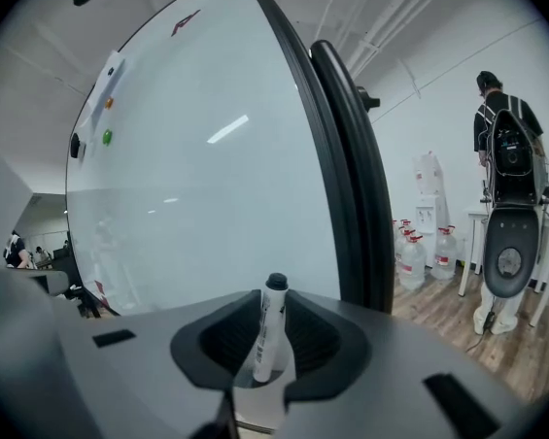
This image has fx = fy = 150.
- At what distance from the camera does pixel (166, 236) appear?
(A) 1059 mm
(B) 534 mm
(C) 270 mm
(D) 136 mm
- (D) 136 mm
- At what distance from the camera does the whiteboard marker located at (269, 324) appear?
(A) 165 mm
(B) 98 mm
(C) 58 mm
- (B) 98 mm
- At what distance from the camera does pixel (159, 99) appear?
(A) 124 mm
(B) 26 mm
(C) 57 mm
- (A) 124 mm
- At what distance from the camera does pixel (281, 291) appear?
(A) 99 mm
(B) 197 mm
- (A) 99 mm
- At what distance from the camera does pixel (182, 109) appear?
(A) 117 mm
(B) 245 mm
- (A) 117 mm
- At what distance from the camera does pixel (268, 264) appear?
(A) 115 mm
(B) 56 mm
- (A) 115 mm
